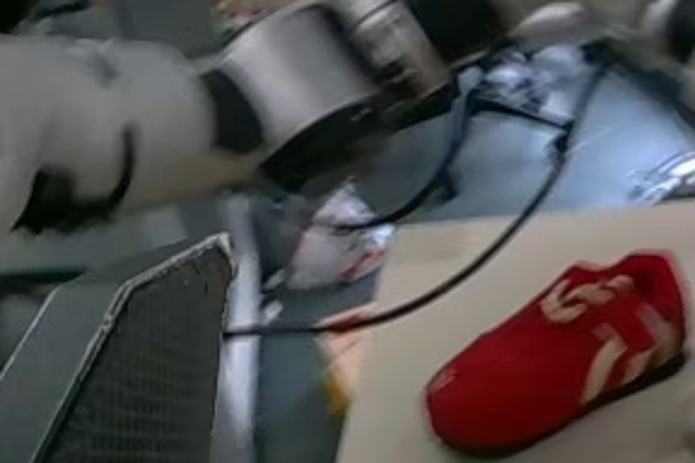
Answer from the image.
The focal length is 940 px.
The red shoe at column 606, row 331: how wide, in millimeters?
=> 68 mm
